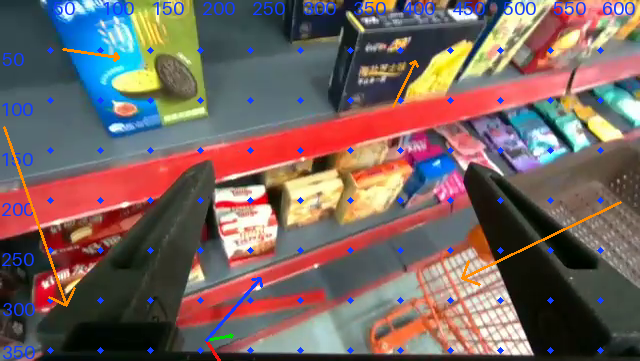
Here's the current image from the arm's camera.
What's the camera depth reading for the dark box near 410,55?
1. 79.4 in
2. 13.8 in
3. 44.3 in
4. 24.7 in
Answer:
2
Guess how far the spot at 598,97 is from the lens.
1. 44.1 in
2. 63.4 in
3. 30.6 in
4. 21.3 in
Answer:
1
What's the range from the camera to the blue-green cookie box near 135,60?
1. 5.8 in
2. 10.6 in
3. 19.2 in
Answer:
2
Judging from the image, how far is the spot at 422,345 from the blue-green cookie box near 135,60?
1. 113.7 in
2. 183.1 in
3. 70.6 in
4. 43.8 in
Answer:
4
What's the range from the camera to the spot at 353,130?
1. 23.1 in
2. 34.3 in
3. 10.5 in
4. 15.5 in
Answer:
4
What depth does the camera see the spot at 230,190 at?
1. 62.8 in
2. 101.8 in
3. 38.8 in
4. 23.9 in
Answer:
4
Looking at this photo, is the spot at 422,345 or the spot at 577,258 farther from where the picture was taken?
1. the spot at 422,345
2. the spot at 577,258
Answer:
1
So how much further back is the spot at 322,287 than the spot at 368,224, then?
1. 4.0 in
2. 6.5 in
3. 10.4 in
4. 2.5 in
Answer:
3
